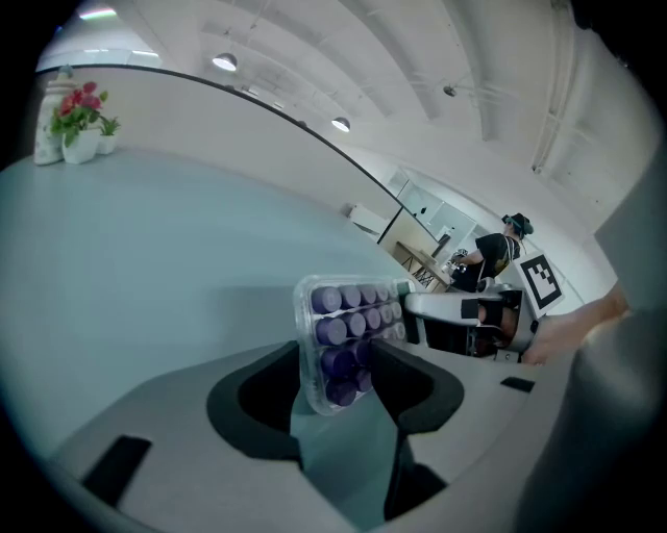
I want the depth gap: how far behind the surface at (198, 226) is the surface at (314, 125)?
5026 mm
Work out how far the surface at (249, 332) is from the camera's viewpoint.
123 mm
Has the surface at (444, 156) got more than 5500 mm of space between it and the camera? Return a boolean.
False
